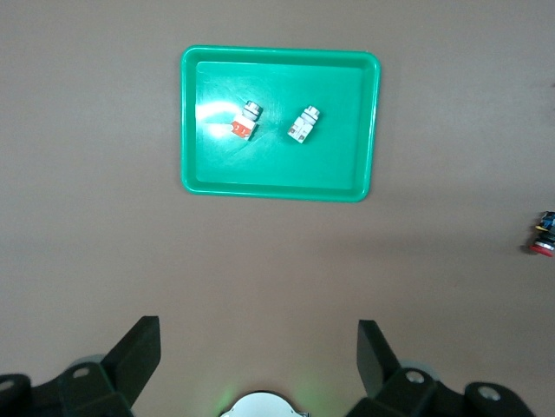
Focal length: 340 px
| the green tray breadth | 334 mm |
